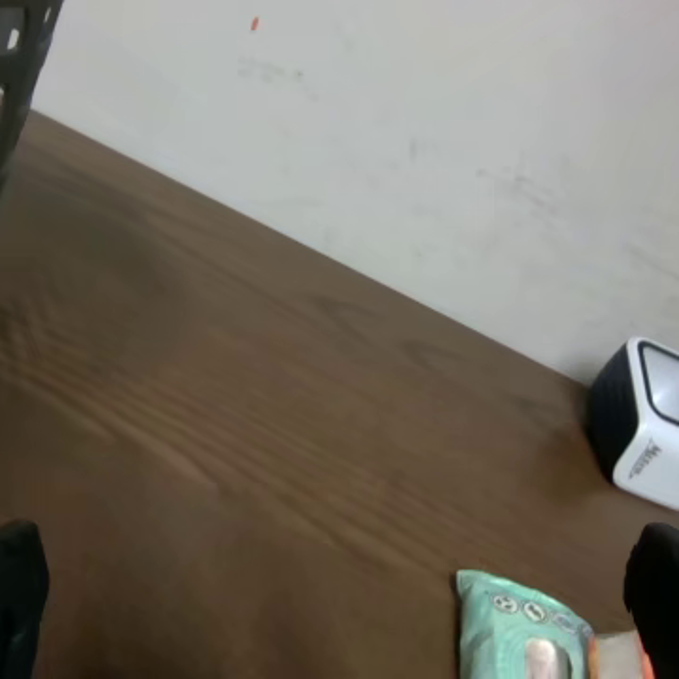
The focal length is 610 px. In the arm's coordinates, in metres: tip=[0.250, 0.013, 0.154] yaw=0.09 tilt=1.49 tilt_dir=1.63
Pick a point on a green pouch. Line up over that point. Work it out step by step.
Green pouch: pixel (523, 642)
Where the gripper would land: below the image
Error right in the image ≈ 0.160 m
Error up in the image ≈ 0.106 m
Image right, in the arm's axes = (cos(yaw), sin(yaw)) = (cos(0.09), sin(0.09)) = (0.996, 0.090)
Image up, in the arm's axes = (-sin(yaw), cos(yaw)) = (-0.090, 0.996)
Move = error right × image right + error up × image up = 0.160 × (0.996, 0.090) + 0.106 × (-0.090, 0.996) = (0.150, 0.120) m
Target = tip + move = (0.250, 0.013) + (0.150, 0.120) = (0.400, 0.133) m
Distance to move = √(0.150² + 0.120²) = 0.192 m
Already lined up (within 0.02 m)? 0.192 ≥ 0.02, so no
